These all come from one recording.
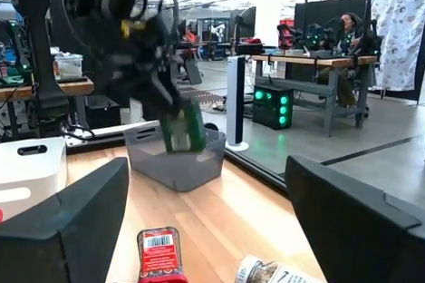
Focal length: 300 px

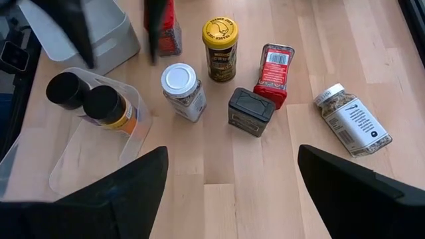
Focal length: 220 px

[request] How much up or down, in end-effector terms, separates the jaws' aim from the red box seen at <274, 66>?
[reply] up: 1.7 cm
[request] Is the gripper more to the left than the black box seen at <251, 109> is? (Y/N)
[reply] Y
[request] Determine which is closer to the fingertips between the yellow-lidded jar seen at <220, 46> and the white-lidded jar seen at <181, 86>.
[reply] the white-lidded jar
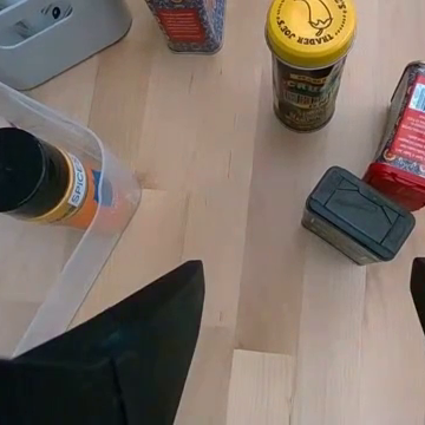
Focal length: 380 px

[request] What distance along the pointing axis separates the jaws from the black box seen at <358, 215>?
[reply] 10.5 cm
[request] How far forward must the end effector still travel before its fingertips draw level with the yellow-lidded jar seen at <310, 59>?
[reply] 12.6 cm
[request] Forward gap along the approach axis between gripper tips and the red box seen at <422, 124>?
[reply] 14.4 cm
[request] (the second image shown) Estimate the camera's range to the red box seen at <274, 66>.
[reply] 31.2 cm
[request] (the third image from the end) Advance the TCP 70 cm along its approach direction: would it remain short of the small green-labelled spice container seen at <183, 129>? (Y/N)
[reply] N
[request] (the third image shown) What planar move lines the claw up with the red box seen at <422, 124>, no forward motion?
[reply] right: 8.3 cm and up: 2.3 cm
